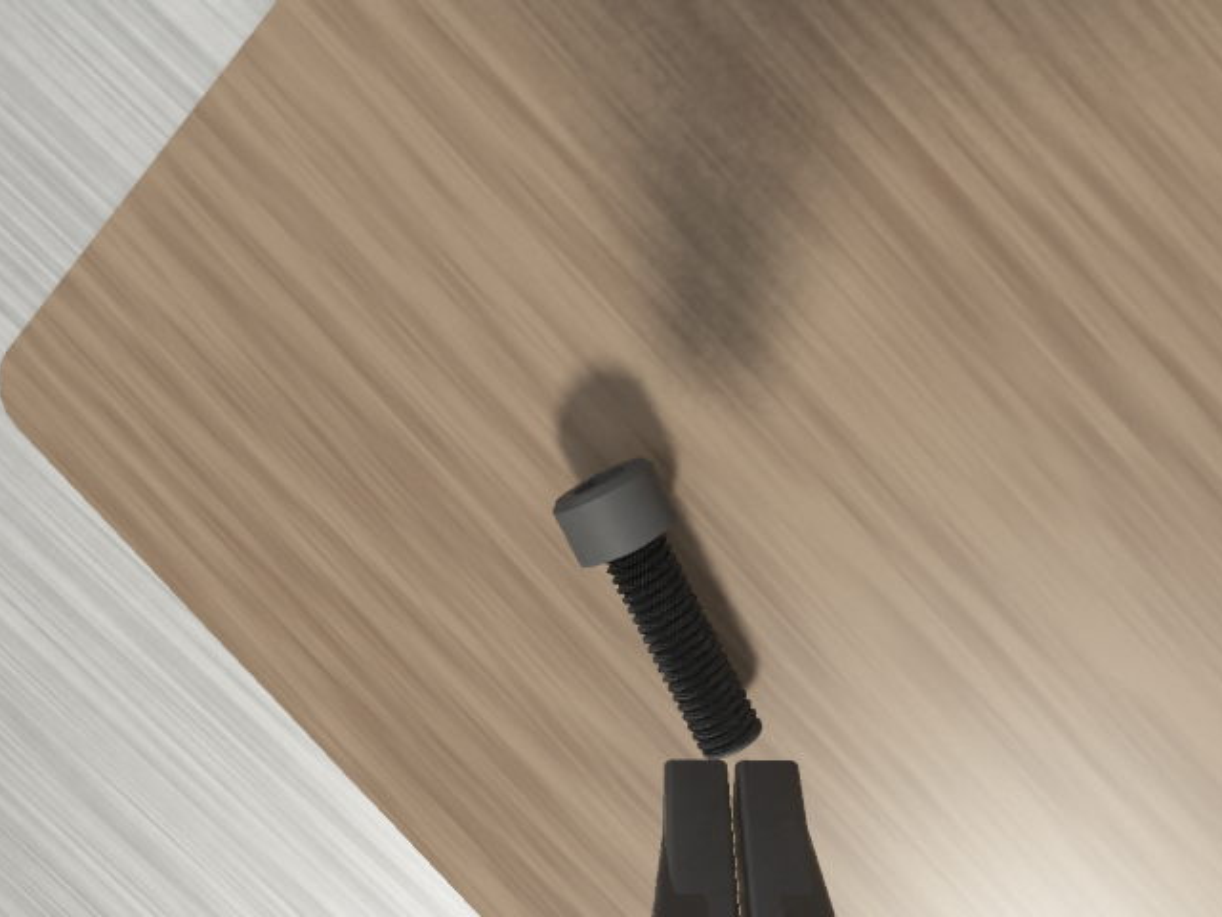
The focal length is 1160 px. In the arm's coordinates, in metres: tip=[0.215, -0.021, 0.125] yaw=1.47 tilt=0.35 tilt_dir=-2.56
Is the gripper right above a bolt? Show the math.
Bolt: pixel (659, 598)
Going straight down, the gripper lands at: (776, 630)
Gap right in the image ≈ -0.015 m
Gap up in the image ≈ 0.009 m
Image right, in the arm's axes = (cos(yaw), sin(yaw)) = (cos(1.47), sin(1.47)) = (0.101, 0.995)
Image up, in the arm's axes = (-sin(yaw), cos(yaw)) = (-0.995, 0.101)
Move = gap right × image right + gap up × image up = -0.015 × (0.101, 0.995) + 0.009 × (-0.995, 0.101) = (-0.010, -0.014) m
Target = tip + move = (0.215, -0.021) + (-0.010, -0.014) = (0.205, -0.035) m
Distance to move = √((-0.010)² + (-0.014)²) = 0.017 m
Lined up (within 0.02 m)? 0.017 < 0.02, so yes
